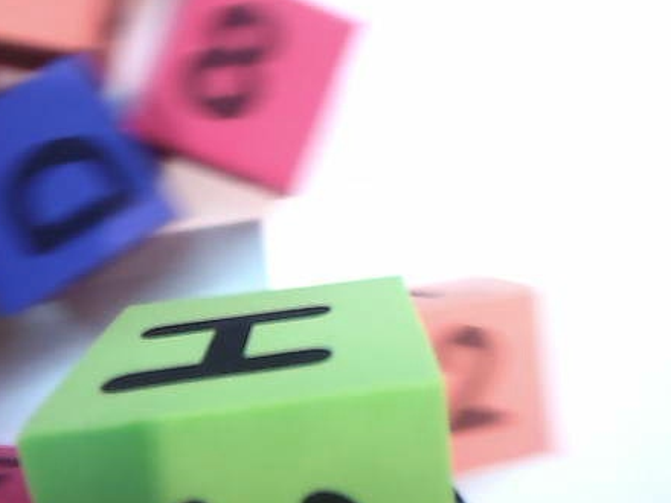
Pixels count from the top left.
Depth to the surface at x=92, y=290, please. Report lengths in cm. It's 22.3 cm away.
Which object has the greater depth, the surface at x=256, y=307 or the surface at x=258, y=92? My answer is the surface at x=258, y=92.
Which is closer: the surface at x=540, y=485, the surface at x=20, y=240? The surface at x=20, y=240 sits closer.
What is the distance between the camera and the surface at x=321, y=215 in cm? Somewhere near 23.2 cm.
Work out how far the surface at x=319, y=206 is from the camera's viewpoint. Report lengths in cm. Depth: 23.2 cm.
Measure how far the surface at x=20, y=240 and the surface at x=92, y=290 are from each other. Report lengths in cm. Roughly 5.4 cm in a straight line.
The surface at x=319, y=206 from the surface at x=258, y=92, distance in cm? roughly 6.3 cm
